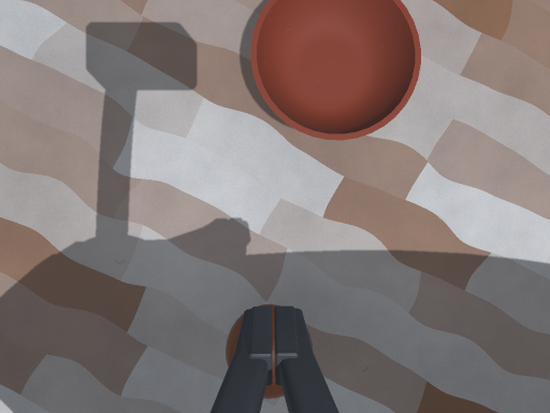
Pixel (160, 60) sits 19.1 cm from the camera.
The straight-line distance between the bowl at (335, 63) and pixel (396, 385) is 18.2 cm.
Measured point to point, pixel (187, 397) and pixel (306, 152) are 15.1 cm apart.
Pixel (543, 242) lies at a distance from pixel (160, 60) of about 23.9 cm.
The camera is separated from the bowl at (335, 63) by 19.0 cm.
